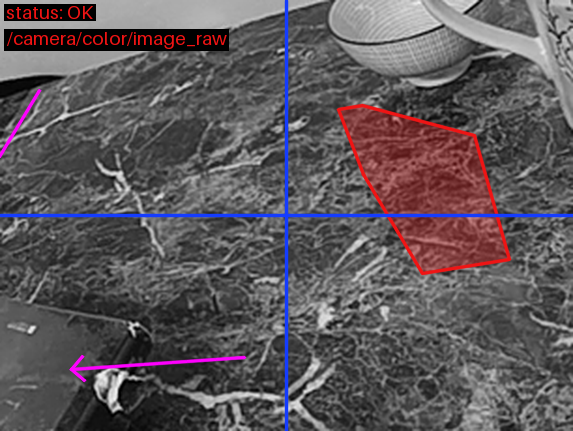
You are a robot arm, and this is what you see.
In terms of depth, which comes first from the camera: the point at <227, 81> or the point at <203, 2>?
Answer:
The point at <227, 81> is closest.
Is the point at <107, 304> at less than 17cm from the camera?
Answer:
no
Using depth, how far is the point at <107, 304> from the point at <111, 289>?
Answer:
About 1.2cm apart.
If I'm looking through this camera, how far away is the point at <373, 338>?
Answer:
Estimated at 29.2cm.
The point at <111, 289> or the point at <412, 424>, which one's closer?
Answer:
the point at <412, 424>
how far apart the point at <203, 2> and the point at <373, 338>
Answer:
About 44.5cm apart.
